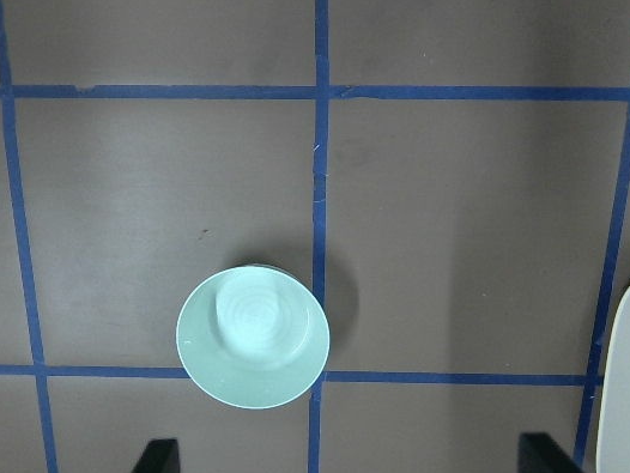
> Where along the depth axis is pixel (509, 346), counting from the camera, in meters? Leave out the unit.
0.472
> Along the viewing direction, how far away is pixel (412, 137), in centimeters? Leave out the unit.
42.8
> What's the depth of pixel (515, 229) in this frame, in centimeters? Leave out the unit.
44.6
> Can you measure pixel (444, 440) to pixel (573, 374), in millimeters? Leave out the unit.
124
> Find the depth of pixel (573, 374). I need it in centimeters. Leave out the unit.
47.8
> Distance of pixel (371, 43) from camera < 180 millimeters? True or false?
False.
